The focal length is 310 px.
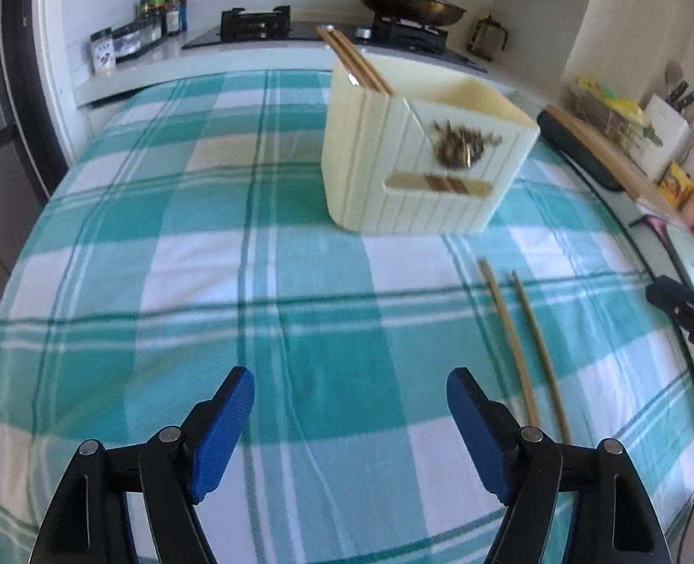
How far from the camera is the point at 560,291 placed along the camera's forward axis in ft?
0.857

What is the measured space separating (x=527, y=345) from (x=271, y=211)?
0.811 feet

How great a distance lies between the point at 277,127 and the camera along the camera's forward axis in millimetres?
358

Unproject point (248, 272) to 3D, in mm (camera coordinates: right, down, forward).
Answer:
(-73, -8, 222)

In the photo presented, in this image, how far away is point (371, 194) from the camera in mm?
226

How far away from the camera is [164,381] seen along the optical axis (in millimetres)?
163

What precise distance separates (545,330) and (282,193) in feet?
0.895

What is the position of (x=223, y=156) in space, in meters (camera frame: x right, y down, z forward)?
(-0.138, -0.142, 0.307)

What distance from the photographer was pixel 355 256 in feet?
0.808

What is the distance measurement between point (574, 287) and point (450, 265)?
0.159 m

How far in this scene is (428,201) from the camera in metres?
0.237

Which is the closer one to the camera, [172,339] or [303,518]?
[303,518]

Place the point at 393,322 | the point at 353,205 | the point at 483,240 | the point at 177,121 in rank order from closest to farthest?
the point at 393,322
the point at 353,205
the point at 483,240
the point at 177,121

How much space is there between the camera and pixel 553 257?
0.291 m

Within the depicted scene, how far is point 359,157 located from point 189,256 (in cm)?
15.0

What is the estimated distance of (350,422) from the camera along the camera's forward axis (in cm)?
17.0

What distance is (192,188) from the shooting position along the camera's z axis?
0.886 feet

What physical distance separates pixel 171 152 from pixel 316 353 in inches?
11.83

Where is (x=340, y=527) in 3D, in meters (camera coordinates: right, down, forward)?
(-0.004, 0.136, 0.131)

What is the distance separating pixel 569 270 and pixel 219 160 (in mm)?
410

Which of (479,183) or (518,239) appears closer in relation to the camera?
(479,183)

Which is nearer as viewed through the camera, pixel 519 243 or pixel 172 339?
pixel 172 339

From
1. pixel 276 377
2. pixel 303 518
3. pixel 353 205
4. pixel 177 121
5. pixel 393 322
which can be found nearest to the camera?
pixel 303 518
